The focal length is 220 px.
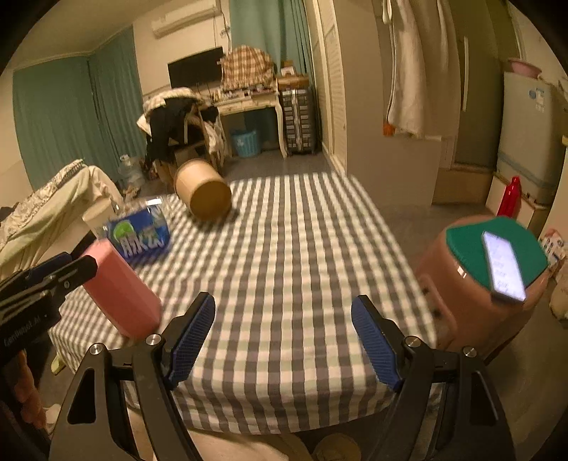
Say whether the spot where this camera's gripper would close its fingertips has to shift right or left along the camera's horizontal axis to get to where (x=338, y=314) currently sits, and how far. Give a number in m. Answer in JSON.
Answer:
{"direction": "right", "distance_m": 0.047}

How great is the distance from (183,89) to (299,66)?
1.30 m

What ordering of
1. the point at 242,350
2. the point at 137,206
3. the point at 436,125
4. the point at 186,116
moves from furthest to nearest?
the point at 186,116 → the point at 436,125 → the point at 137,206 → the point at 242,350

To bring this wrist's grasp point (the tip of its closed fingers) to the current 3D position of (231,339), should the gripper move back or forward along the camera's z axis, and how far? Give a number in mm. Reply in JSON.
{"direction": "forward", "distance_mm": 45}

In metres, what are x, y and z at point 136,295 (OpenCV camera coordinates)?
(-0.143, 0.055, 0.172)

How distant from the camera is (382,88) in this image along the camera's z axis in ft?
2.62

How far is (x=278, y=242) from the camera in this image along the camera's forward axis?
0.899 ft

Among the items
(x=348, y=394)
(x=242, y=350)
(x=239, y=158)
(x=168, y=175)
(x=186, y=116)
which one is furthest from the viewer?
(x=239, y=158)

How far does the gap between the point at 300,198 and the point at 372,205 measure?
4.63 inches

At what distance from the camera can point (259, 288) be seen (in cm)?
21.7

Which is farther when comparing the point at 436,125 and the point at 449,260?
the point at 436,125

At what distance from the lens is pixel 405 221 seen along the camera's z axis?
3.556 feet

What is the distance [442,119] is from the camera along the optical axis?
2.673ft

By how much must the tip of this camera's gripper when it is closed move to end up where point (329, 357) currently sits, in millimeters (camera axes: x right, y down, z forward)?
(35, 58, 23)

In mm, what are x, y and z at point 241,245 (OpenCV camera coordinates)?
(-55, 9, 281)

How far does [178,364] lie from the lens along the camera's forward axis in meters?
0.06

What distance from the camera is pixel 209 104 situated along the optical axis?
165.0 centimetres

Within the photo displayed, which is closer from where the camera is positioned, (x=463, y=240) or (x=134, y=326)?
(x=134, y=326)

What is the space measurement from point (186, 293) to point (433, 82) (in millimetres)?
1286

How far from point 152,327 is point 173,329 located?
0.15 metres

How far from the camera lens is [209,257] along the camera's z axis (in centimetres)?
26.8

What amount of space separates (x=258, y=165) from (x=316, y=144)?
0.65m

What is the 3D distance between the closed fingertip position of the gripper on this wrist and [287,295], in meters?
0.08

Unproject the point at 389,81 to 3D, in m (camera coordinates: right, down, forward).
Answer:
(0.516, -0.765, 0.771)

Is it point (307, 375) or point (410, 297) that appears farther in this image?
point (410, 297)

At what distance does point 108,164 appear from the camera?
8.111 feet

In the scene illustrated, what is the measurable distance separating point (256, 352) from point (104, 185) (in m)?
1.62
